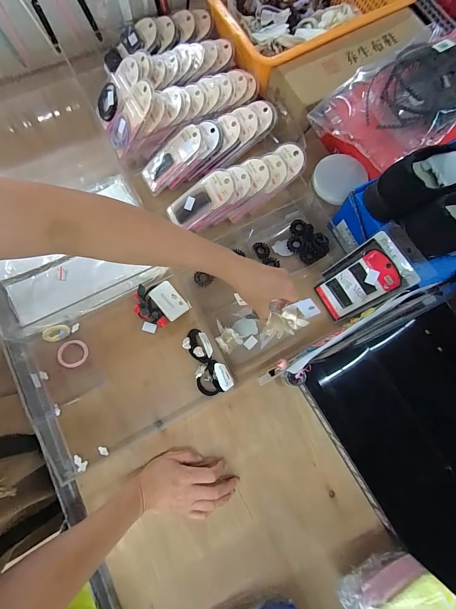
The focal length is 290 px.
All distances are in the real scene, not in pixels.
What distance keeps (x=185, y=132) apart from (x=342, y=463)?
63.9 centimetres

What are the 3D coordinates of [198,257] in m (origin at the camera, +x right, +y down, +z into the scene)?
(-0.036, -0.058, 0.359)

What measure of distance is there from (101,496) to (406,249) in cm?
59.4

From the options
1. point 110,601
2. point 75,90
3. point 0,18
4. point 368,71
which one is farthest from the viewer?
point 75,90

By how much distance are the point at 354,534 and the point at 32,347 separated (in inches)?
23.89

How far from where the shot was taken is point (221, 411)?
0.503m

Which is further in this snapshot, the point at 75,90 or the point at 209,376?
the point at 75,90

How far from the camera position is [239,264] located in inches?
14.85

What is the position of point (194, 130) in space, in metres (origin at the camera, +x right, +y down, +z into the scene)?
(-0.062, -0.321, 0.544)

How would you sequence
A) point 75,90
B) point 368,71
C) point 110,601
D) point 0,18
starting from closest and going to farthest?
point 110,601 → point 368,71 → point 0,18 → point 75,90

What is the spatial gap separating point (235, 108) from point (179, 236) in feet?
1.263

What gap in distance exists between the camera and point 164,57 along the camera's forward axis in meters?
0.579

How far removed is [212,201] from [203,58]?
31.7cm

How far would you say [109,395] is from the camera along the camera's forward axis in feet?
1.646

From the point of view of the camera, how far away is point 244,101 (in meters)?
0.590

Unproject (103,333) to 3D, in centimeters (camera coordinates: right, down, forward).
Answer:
(-22.2, 5.1, 52.5)

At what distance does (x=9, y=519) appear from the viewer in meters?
0.406

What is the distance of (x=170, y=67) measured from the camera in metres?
0.580

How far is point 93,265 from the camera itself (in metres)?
0.544

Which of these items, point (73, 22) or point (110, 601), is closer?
point (110, 601)

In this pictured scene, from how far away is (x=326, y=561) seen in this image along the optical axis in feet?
1.467

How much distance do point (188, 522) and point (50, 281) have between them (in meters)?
0.461
